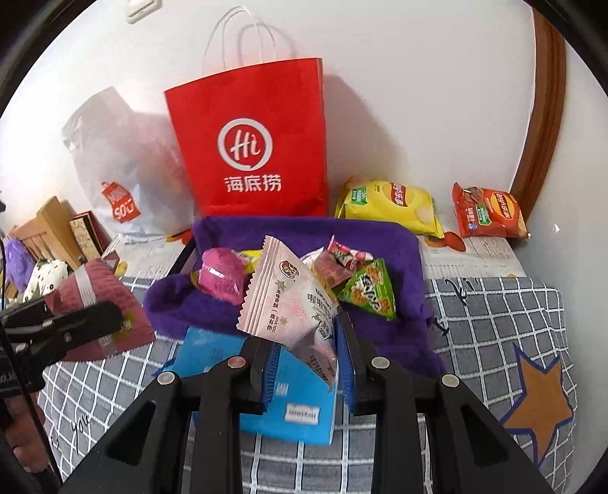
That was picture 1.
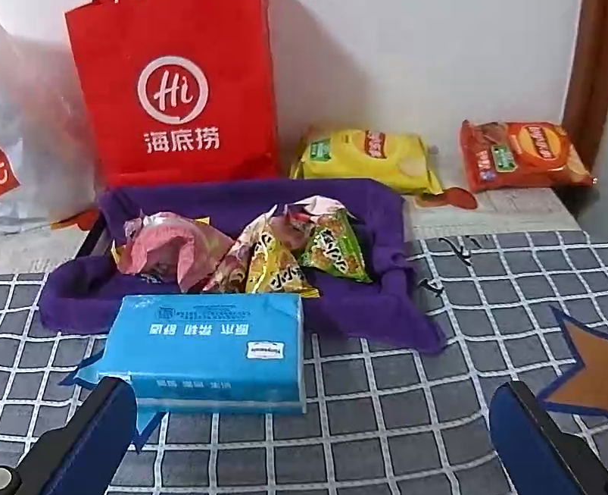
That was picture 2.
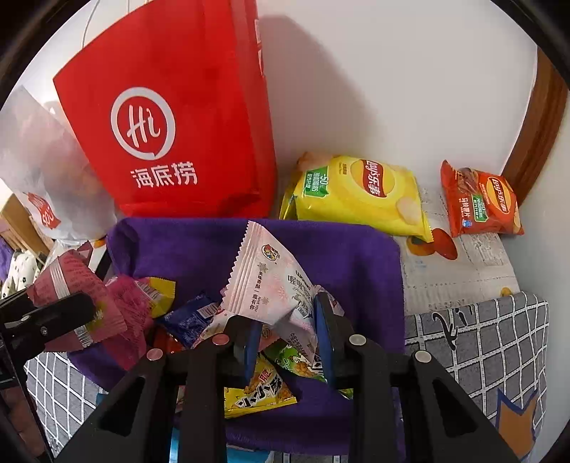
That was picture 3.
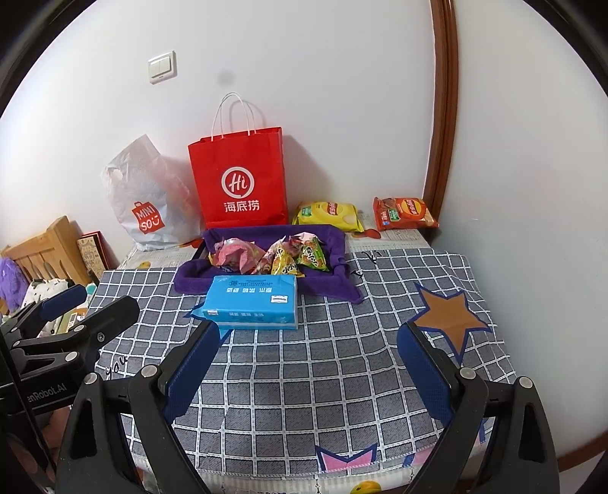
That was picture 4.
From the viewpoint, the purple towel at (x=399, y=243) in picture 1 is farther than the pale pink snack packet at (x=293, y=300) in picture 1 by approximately 21.8 cm.
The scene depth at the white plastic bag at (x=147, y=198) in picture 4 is 47.8 cm.
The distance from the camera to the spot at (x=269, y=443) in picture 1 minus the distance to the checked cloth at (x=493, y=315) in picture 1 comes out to -7.0 cm.
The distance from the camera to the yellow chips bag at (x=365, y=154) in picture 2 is 58.8 cm.
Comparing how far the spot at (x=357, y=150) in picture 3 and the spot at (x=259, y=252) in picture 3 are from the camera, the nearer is the spot at (x=259, y=252) in picture 3.
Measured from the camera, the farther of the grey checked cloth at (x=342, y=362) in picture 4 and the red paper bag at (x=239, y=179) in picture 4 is the red paper bag.
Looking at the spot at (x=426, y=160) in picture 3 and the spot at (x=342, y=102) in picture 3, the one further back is the spot at (x=426, y=160) in picture 3.
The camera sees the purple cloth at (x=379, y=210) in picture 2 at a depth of 51.3 cm.
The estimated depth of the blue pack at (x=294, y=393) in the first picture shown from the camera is 16.4 cm.
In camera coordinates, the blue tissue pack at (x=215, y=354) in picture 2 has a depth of 32.8 cm.
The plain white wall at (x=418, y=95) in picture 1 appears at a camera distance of 30.3 cm.
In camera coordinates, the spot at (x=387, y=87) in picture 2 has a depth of 62.4 cm.
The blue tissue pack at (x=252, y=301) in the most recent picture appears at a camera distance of 36.2 cm.
